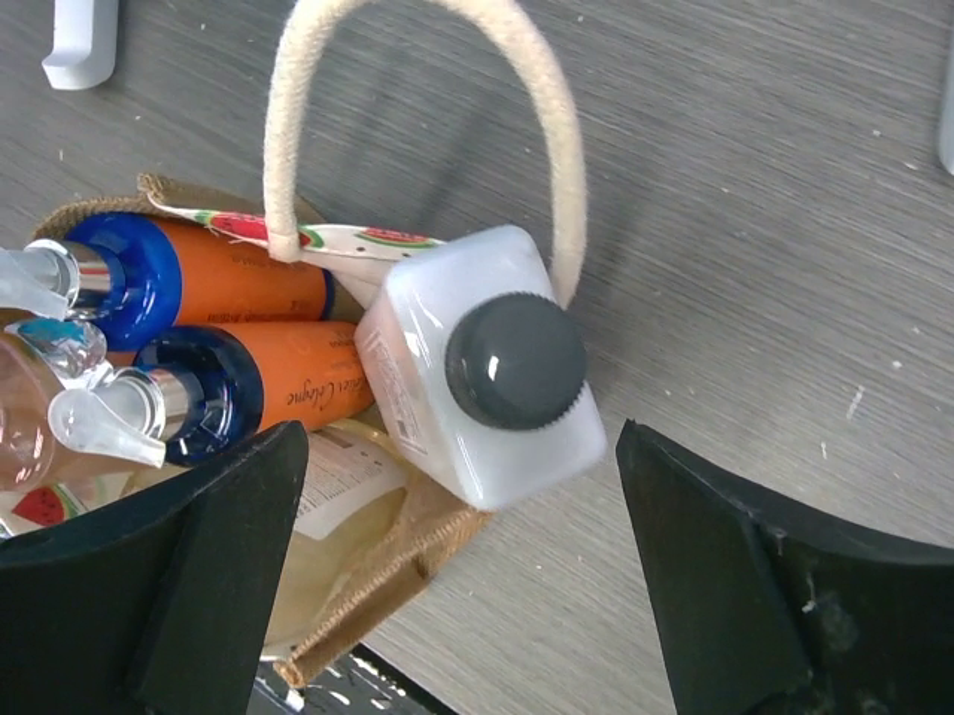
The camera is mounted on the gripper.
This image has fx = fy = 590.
- the black cap seen at (515, 364) width, estimated: 3.5 cm.
